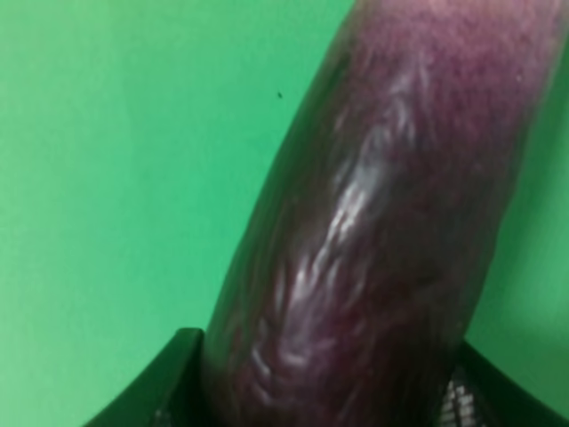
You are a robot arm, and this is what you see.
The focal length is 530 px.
Determine the additional camera distance of the surface at x=501, y=323 over the eggplant located at x=373, y=231. Give it in centimeters. No need to be exact. Use a full sentence. Answer: The range offset of the surface at x=501, y=323 beyond the eggplant located at x=373, y=231 is 6 centimetres.
what depth is the surface at x=141, y=44 at
Give it in centimeters. No need to be exact. Use a full sentence. Answer: The camera sees the surface at x=141, y=44 at a depth of 13 centimetres.
From the eggplant located at x=373, y=231, how far is the surface at x=141, y=44? Give it in centimeters. No need to be exact. Use a full sentence. Answer: The straight-line distance between the eggplant located at x=373, y=231 and the surface at x=141, y=44 is 8 centimetres.
How far from the camera would you say the surface at x=60, y=248 is? Give it in centimeters. No need to be exact. Use a full sentence. Answer: The distance between the lens and the surface at x=60, y=248 is 14 centimetres.
At what distance from the camera does the surface at x=531, y=251 appear? Give it in centimeters. No need to be exact. Use a full sentence. Answer: The depth of the surface at x=531, y=251 is 14 centimetres.
